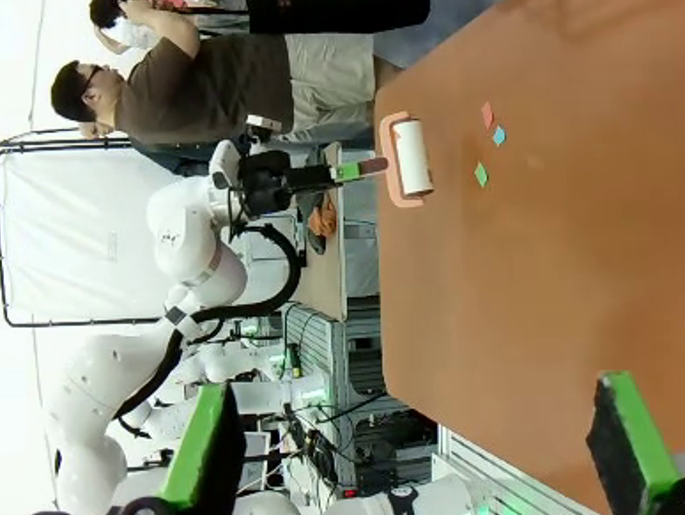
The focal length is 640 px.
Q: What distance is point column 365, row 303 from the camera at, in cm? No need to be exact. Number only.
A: 202
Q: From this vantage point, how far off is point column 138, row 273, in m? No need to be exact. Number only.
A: 2.99
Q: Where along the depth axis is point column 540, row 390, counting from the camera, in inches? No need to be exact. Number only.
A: 29
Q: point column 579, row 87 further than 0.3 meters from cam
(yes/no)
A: Yes
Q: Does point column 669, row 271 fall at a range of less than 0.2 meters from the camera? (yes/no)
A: No
